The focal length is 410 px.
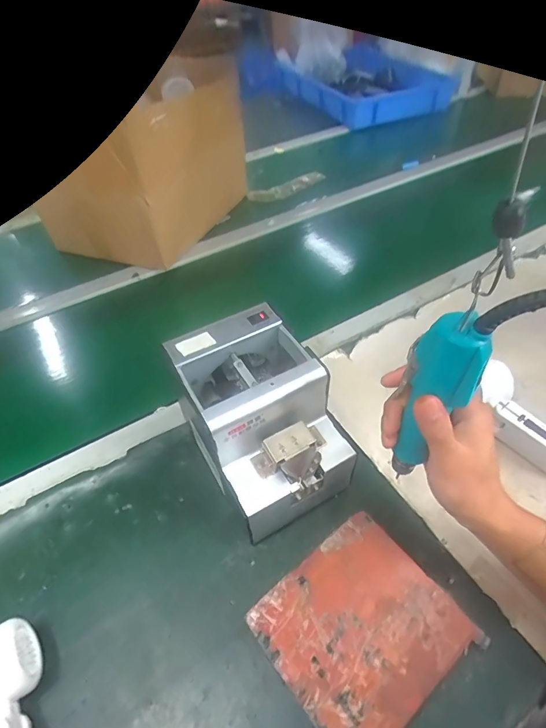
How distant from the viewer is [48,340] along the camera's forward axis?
740 mm

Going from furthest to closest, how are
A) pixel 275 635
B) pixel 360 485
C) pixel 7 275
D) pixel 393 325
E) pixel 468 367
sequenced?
pixel 7 275, pixel 393 325, pixel 360 485, pixel 275 635, pixel 468 367

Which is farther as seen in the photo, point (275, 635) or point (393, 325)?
point (393, 325)

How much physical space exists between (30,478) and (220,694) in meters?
0.31

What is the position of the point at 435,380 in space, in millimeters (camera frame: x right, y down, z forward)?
(119, 12, 299)

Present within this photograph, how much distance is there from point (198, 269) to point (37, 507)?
0.57 meters

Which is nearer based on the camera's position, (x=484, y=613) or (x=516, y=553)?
(x=516, y=553)

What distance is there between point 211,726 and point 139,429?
31.1 centimetres

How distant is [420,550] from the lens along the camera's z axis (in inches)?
16.34

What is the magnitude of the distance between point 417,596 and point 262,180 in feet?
3.60

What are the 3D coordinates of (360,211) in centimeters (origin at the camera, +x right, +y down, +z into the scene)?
(23.2, -40.7, 108.7)

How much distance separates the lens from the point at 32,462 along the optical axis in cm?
70.6

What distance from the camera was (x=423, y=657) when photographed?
320 mm

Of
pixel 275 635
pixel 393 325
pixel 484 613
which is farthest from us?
pixel 393 325

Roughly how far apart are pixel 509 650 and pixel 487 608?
33 millimetres

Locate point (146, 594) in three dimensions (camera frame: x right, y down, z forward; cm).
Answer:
(-12.2, 22.3, 39.5)

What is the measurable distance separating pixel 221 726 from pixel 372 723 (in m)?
0.12

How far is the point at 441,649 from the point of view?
0.32 metres

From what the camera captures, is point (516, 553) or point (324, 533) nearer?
point (516, 553)

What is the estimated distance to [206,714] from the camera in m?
0.33

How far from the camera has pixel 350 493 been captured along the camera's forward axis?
45.3 centimetres

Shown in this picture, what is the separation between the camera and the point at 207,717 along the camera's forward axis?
333mm

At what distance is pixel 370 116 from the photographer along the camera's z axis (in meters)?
1.26
